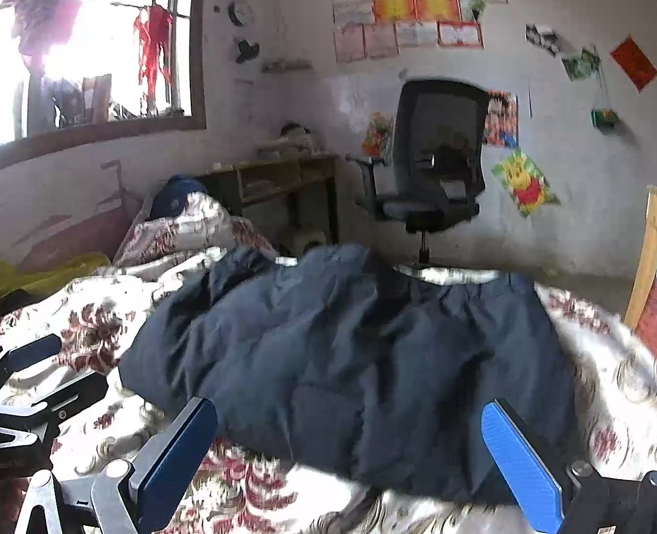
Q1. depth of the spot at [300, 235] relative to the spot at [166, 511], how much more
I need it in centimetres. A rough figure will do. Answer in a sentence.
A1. With the spot at [166, 511] set to zero depth, the spot at [300, 235] sits at 171cm.

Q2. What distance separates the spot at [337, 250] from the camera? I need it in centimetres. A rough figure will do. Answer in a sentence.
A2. Along the camera's viewing axis, the spot at [337, 250] is 41cm out.

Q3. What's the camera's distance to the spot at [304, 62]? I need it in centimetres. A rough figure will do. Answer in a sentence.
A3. The spot at [304, 62] appears at a camera distance of 187cm.

